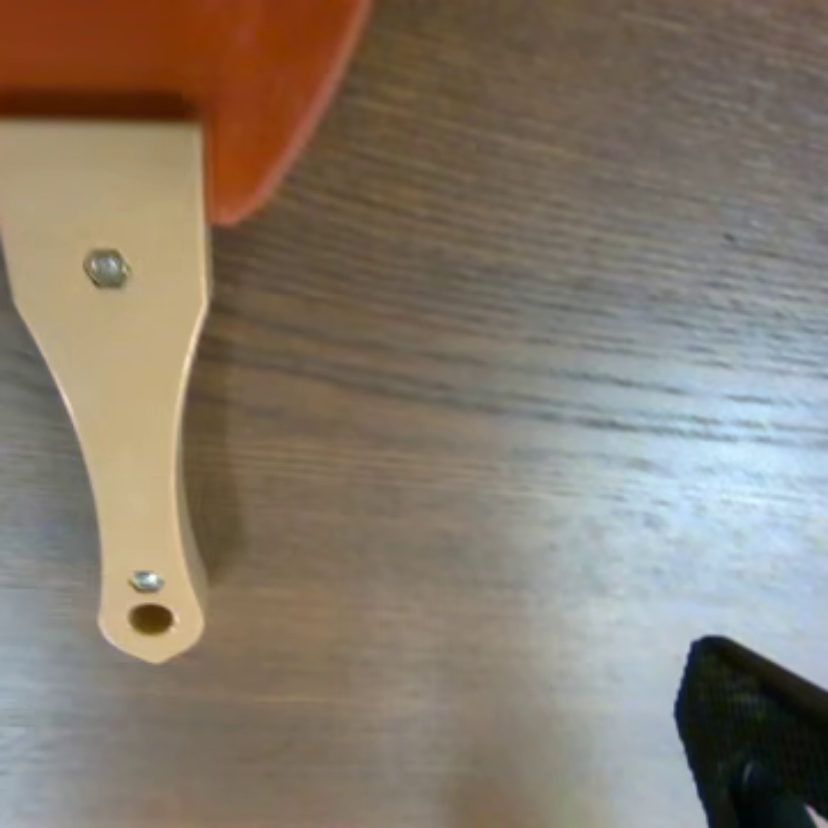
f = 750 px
Operator: From the wrist cam's point of view, where is the close beige-handled orange scraper relative to the gripper's aim, horizontally and vertically?
Robot: 34 mm left and 63 mm up in the gripper frame.
Operator: How far ahead of the fingertips, along the gripper's axis, is the close beige-handled orange scraper?
Robot: About 53 mm.
